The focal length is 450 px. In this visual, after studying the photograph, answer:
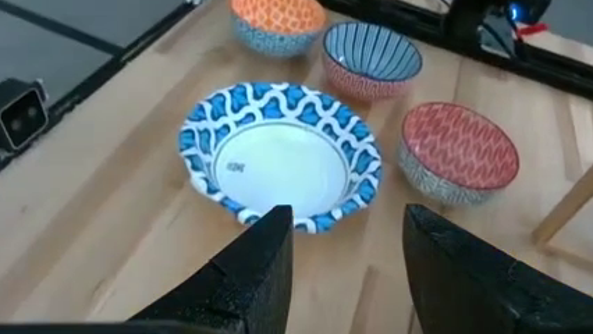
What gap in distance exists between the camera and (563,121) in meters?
0.590

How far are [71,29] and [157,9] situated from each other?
394 mm

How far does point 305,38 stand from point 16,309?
38.2 centimetres

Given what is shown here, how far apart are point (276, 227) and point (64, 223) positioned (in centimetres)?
33.0

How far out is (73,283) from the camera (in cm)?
33.4

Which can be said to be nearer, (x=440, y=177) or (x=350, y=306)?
(x=350, y=306)

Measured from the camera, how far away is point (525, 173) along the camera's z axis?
505mm

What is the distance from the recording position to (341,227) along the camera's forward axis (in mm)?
410

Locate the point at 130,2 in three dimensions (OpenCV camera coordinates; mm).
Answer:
(-768, -764, 2092)

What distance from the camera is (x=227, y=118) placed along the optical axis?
447mm

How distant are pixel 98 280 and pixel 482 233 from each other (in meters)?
0.341

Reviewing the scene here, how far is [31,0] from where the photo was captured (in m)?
1.965

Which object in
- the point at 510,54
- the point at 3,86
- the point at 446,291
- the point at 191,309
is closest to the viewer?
the point at 191,309

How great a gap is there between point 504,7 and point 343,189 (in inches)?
15.62

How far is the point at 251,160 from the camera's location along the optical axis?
44.4cm

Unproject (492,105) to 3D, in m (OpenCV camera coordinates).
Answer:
(0.259, -0.082, 0.586)

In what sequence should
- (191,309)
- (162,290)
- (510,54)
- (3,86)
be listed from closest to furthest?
(191,309)
(162,290)
(3,86)
(510,54)

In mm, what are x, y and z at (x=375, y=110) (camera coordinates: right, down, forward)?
(94, -67, 534)

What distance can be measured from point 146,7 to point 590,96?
6.335 feet

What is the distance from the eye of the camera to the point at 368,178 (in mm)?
398

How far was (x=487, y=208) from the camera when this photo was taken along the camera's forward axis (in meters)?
0.458

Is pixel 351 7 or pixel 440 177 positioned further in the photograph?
pixel 351 7
